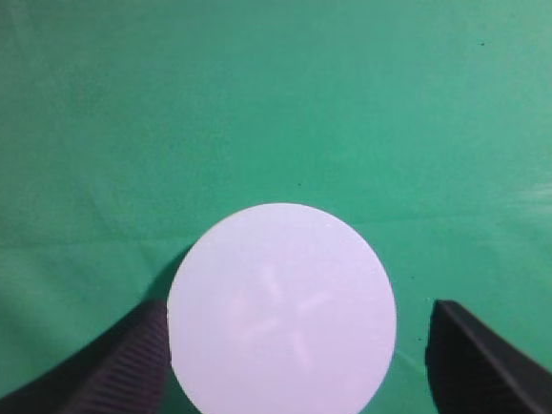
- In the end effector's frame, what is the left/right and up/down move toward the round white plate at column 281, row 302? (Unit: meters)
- 0.009 meters left and 0.057 meters down
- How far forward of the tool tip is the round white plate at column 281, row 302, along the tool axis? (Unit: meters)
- 0.108 meters
